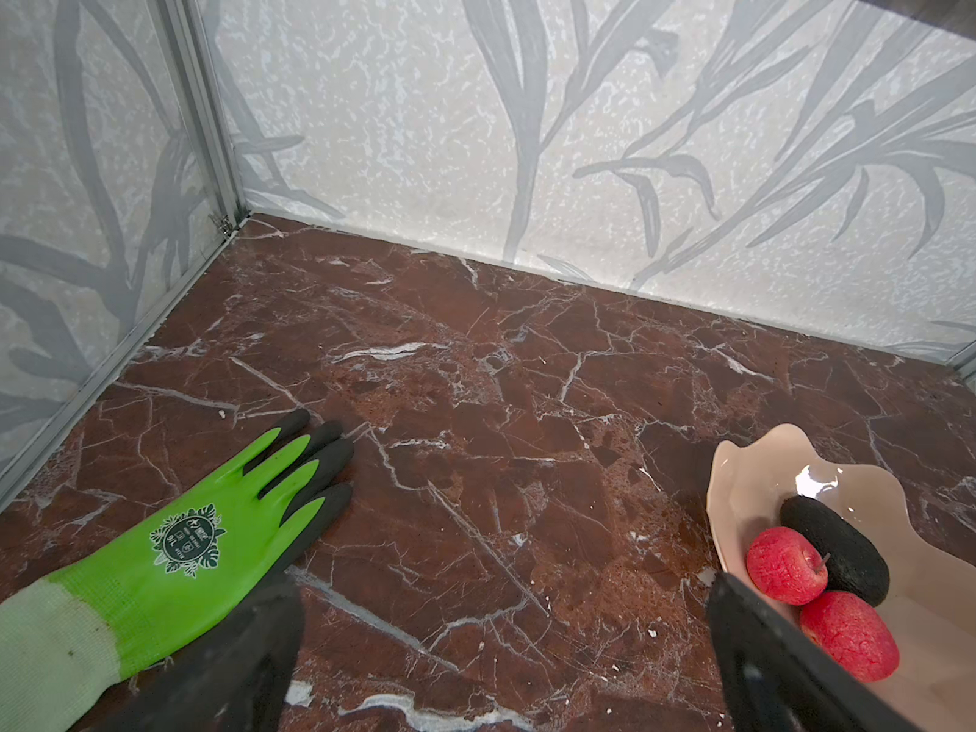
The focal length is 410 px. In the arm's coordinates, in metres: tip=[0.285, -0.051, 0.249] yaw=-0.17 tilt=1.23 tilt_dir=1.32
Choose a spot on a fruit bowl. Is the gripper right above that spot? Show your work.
Fruit bowl: pixel (947, 687)
Where the gripper would land: (416, 717)
Gap right in the picture ≈ 0.401 m
Gap up in the picture ≈ 0.017 m
Picture right, in the arm's axes = (cos(yaw), sin(yaw)) = (cos(-0.17), sin(-0.17)) = (0.986, -0.169)
Picture up, in the arm's axes = (-sin(yaw), cos(yaw)) = (0.169, 0.986)
Move = gap right * picture right + gap up * picture up = 0.401 * (0.986, -0.169) + 0.017 * (0.169, 0.986) = (0.398, -0.051) m
Goal = tip + move = (0.285, -0.051) + (0.398, -0.051) = (0.683, -0.102) m
Distance to move = sqrt(0.398^2 + (-0.051)^2) = 0.401 m
Lined up (within 0.02 m)? 0.401 >= 0.02, so no
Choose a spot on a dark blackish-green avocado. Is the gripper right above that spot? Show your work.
Dark blackish-green avocado: pixel (857, 570)
Where the gripper would land: (416, 717)
Gap right in the picture ≈ 0.344 m
Gap up in the picture ≈ 0.087 m
Picture right, in the arm's axes = (cos(yaw), sin(yaw)) = (cos(-0.17), sin(-0.17)) = (0.986, -0.169)
Picture up, in the arm's axes = (-sin(yaw), cos(yaw)) = (0.169, 0.986)
Move = gap right * picture right + gap up * picture up = 0.344 * (0.986, -0.169) + 0.087 * (0.169, 0.986) = (0.354, 0.028) m
Goal = tip + move = (0.285, -0.051) + (0.354, 0.028) = (0.639, -0.023) m
Distance to move = sqrt(0.354^2 + 0.028^2) = 0.355 m
Lined up (within 0.02 m)? 0.355 >= 0.02, so no
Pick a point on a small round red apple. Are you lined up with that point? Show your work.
Small round red apple: pixel (784, 565)
Where the gripper would land: (416, 717)
Gap right in the picture ≈ 0.282 m
Gap up in the picture ≈ 0.089 m
Picture right, in the arm's axes = (cos(yaw), sin(yaw)) = (cos(-0.17), sin(-0.17)) = (0.986, -0.169)
Picture up, in the arm's axes = (-sin(yaw), cos(yaw)) = (0.169, 0.986)
Move = gap right * picture right + gap up * picture up = 0.282 * (0.986, -0.169) + 0.089 * (0.169, 0.986) = (0.293, 0.040) m
Goal = tip + move = (0.285, -0.051) + (0.293, 0.040) = (0.578, -0.011) m
Distance to move = sqrt(0.293^2 + 0.040^2) = 0.296 m
Lined up (within 0.02 m)? 0.296 >= 0.02, so no
